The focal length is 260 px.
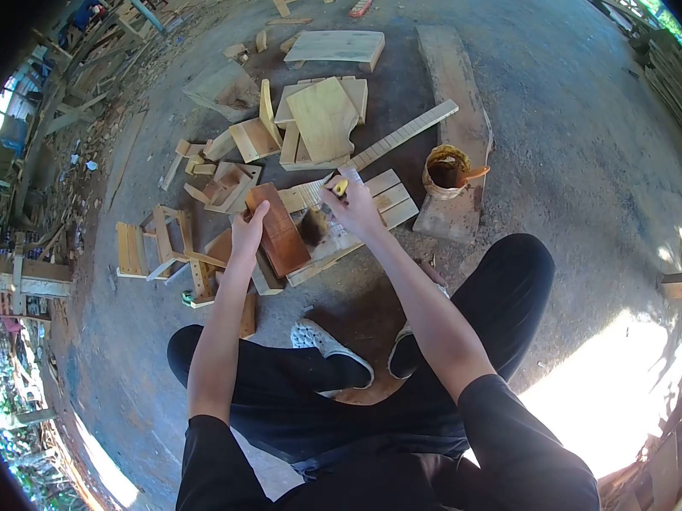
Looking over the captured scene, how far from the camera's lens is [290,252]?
531mm

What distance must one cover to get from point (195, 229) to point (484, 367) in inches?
40.63

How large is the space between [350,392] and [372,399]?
74 millimetres

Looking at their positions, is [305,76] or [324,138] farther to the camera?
[305,76]

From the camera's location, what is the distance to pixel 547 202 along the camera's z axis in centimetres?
67.2

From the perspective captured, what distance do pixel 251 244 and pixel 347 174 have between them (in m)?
0.342

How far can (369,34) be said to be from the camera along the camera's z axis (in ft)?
2.509

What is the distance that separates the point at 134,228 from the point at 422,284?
3.316ft

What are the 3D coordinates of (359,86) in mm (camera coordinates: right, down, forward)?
(53, -574, 755)

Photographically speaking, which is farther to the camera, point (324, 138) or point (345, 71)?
point (345, 71)

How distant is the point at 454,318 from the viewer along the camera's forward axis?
34.9 centimetres

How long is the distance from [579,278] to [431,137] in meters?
0.714

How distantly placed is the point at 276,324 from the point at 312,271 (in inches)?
8.54

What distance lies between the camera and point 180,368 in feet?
1.410

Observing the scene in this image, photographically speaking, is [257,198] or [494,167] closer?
[257,198]

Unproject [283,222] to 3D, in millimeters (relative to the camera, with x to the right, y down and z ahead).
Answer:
(-120, -70, 541)

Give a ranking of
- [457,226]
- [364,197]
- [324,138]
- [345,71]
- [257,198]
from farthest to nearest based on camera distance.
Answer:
[345,71] → [324,138] → [457,226] → [257,198] → [364,197]

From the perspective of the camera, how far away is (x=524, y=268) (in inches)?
12.18

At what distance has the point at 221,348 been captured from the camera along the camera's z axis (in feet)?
1.248

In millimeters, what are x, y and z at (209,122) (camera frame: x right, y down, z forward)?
(-617, -619, 996)

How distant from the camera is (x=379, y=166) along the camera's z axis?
0.782 metres

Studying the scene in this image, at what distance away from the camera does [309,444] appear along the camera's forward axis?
393mm

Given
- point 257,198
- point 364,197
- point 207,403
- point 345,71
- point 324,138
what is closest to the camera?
point 207,403
